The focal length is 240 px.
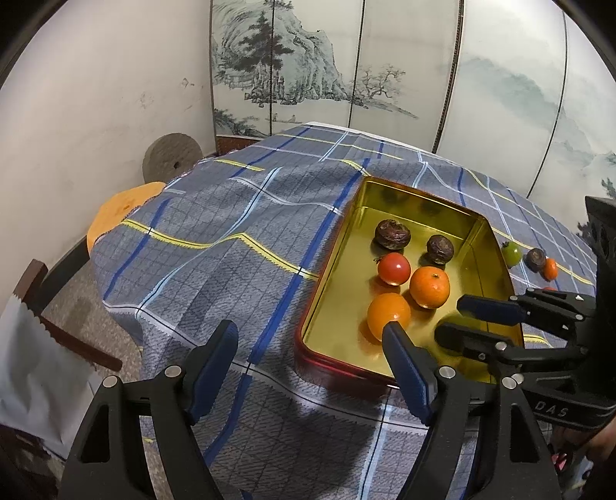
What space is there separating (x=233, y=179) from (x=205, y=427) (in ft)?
0.89

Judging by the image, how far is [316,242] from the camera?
24.8 centimetres

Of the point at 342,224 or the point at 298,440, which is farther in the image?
the point at 342,224

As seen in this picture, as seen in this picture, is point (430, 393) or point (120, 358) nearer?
point (430, 393)

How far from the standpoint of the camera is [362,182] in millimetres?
260

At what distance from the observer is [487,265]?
21.8cm

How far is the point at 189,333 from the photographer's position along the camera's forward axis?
154mm

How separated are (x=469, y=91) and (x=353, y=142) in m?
0.62

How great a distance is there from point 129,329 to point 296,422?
157 mm

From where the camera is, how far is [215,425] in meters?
0.12

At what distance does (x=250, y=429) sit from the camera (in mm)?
118

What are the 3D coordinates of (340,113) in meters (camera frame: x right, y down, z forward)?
(0.168, -0.771, 1.065)

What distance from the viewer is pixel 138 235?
237mm

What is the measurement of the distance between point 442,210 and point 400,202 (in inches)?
2.29

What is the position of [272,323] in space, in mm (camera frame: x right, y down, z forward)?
(-29, 51, 184)

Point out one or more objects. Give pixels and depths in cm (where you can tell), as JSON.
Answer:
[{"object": "cloth", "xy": [230, 250], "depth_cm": 20.1}, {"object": "chair", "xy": [81, 345]}, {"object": "gold tin tray", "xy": [345, 238]}, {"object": "folding screen", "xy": [345, 69], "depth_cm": 88.7}]

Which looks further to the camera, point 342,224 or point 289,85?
point 289,85

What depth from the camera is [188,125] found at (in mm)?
1287
